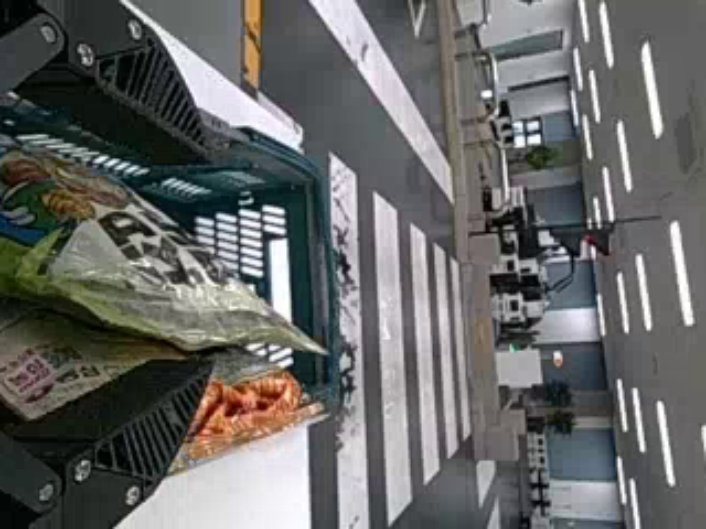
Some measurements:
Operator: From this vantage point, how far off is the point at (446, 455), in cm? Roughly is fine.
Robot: 469 centimeters
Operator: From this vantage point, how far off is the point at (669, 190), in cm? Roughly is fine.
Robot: 574 centimeters
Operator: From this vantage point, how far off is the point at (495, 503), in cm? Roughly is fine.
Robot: 760 centimeters
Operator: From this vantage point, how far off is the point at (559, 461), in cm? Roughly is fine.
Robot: 1329 centimeters
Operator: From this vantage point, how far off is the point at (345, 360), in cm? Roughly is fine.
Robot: 268 centimeters
